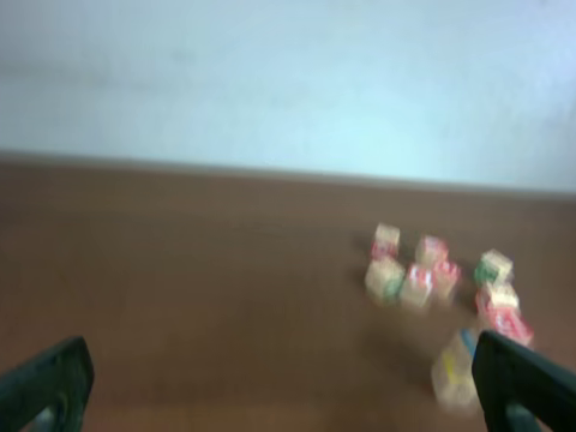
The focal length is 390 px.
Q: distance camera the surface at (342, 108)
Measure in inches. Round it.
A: 26 in
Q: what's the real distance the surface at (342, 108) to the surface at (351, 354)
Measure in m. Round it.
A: 0.42 m
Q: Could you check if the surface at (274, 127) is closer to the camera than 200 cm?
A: yes
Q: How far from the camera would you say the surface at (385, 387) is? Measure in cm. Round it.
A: 35 cm
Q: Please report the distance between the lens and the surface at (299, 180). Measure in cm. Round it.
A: 67 cm
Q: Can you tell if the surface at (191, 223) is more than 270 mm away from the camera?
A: yes
